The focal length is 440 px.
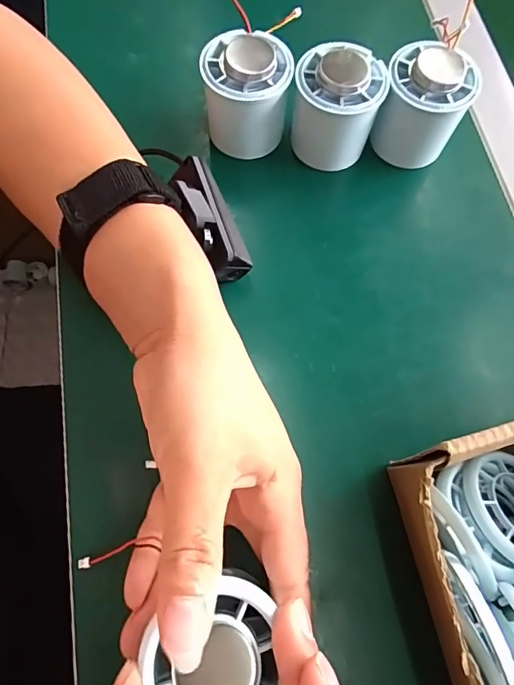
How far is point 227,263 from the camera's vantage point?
247 mm

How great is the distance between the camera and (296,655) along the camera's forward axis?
0.501ft

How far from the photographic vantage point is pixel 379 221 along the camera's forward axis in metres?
0.29

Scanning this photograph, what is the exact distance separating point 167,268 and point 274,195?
137 mm

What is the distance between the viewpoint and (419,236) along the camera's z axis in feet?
0.96

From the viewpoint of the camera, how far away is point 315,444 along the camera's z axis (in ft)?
0.81

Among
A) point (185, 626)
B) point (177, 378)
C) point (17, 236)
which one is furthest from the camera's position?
point (17, 236)

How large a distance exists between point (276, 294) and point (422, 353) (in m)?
0.09

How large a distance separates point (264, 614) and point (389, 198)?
253 millimetres

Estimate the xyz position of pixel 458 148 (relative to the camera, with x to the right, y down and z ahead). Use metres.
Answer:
(0.137, -0.132, 0.303)

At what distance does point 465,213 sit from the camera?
29.9cm

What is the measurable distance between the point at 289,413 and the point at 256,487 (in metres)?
0.07

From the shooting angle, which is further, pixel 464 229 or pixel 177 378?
pixel 464 229

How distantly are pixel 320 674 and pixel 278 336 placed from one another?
167mm

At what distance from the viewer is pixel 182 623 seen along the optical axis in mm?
142

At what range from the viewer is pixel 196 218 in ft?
0.77

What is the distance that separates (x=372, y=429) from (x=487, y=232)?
158mm

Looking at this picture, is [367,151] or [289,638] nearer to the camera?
[289,638]

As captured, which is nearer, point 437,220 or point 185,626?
point 185,626

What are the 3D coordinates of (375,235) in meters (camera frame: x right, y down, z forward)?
(0.078, -0.070, 0.291)

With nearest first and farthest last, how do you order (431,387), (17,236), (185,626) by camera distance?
1. (185,626)
2. (431,387)
3. (17,236)

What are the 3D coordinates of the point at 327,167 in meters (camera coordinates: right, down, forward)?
(0.048, -0.119, 0.301)

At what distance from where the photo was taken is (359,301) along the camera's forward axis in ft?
0.91
